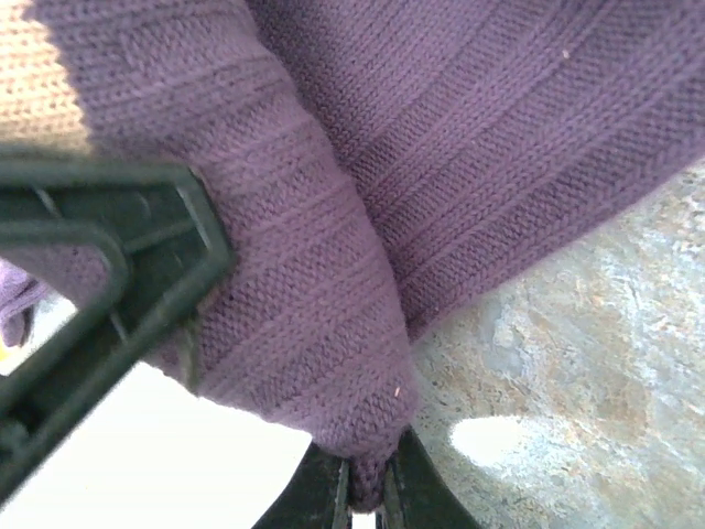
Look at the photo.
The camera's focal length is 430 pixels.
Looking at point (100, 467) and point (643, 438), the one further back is point (100, 467).
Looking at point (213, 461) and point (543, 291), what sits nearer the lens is point (543, 291).
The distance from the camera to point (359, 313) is seven centimetres.
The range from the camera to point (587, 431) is seven centimetres.
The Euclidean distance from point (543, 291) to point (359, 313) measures three centimetres.
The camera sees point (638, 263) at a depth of seven centimetres.
